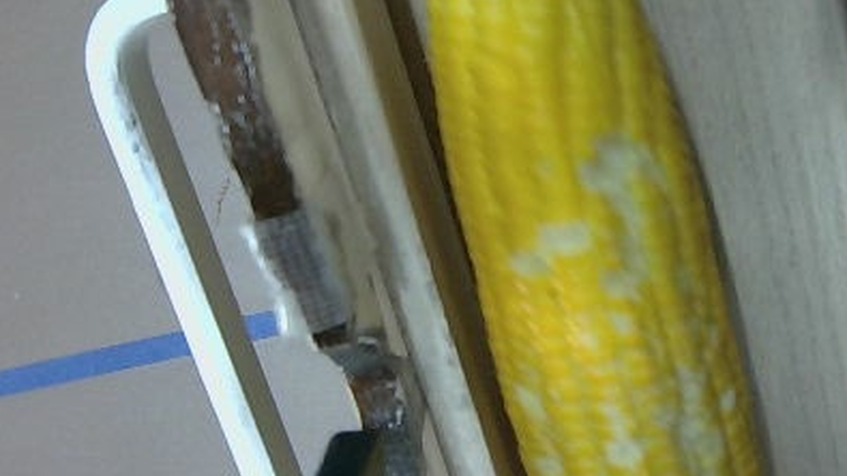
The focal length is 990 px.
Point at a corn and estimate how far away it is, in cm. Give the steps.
Pixel: (567, 142)
Edges: (462, 218), (693, 162)
Span in the image = √((693 - 462)² + (218 - 162)²) = 238 px
True span ≈ 4.6 cm
Distance from the camera = focal length × true span / span in the image = 990 × 4.6 / 238 = 19.1 cm
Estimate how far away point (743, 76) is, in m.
0.200
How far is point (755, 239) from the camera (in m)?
0.209
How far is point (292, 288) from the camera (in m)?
0.173
